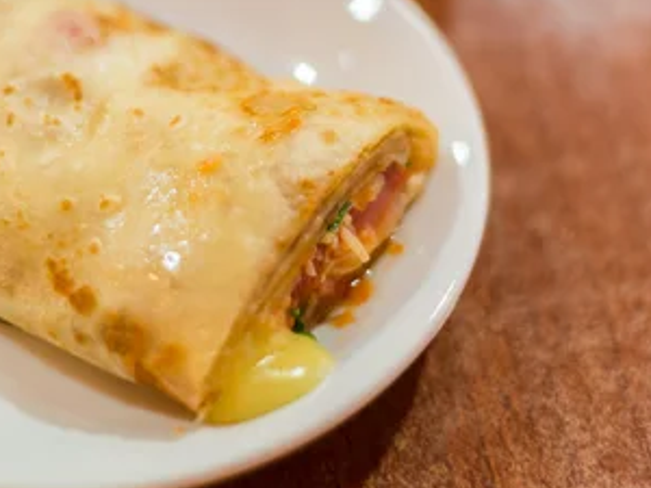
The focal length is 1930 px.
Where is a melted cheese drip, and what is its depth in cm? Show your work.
Position in the image: (267, 374)
Endpoints: (207, 413), (320, 345)
Apparent span = √((320 - 207)² + (413 - 345)²) = 132 px
Physical span ≈ 2.4 cm
Depth = focal length · physical span / apparent span = 1930 · 2.4 / 132 = 35.1 cm
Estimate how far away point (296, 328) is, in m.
0.365
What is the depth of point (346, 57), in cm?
41.6
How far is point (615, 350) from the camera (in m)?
0.387
